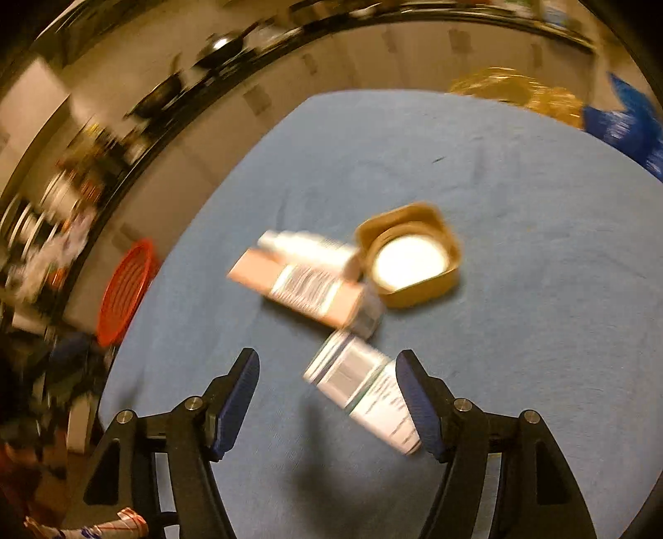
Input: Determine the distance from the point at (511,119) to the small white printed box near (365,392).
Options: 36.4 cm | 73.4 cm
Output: 36.4 cm
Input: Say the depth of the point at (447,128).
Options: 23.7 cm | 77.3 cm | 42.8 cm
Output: 23.7 cm
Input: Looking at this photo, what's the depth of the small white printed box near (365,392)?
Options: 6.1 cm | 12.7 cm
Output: 12.7 cm
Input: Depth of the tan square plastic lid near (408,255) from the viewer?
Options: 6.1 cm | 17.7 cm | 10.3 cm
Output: 17.7 cm
